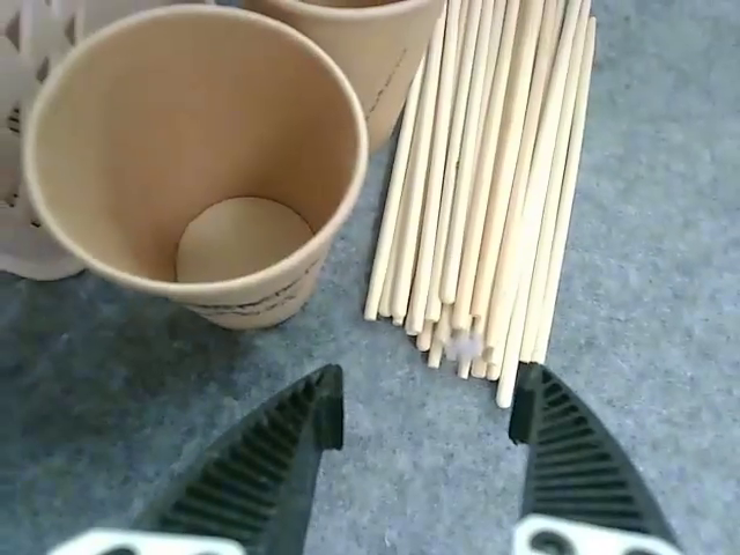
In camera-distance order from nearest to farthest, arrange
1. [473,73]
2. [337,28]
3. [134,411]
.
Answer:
[337,28] → [134,411] → [473,73]

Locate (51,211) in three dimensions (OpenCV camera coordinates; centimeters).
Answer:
(-6.7, -1.3, 10.5)

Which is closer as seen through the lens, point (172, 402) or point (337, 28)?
point (337, 28)

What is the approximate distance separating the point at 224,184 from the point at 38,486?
11.7 centimetres

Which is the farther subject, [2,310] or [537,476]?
[2,310]

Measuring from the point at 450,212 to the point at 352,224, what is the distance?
4.0cm

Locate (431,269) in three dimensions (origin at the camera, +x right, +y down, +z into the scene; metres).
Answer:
(0.018, -0.003, 0.198)

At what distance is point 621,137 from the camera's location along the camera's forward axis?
0.794 feet

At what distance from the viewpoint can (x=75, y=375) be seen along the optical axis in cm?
18.1

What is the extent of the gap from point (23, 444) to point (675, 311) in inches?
9.77

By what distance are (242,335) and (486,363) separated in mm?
91

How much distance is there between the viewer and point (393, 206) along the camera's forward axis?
0.205m

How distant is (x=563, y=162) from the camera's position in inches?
8.83

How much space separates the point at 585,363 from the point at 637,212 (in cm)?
7.5

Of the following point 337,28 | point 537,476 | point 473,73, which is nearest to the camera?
point 537,476

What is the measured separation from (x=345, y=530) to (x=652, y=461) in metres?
0.117

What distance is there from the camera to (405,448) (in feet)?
0.616

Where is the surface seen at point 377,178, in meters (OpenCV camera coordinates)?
(-0.003, -0.041, 0.218)

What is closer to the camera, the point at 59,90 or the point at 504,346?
the point at 59,90

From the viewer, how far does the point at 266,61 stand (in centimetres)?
13.3

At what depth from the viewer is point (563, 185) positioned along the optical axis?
223mm

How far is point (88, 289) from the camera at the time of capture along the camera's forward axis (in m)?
0.190

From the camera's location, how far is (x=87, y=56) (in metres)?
0.115
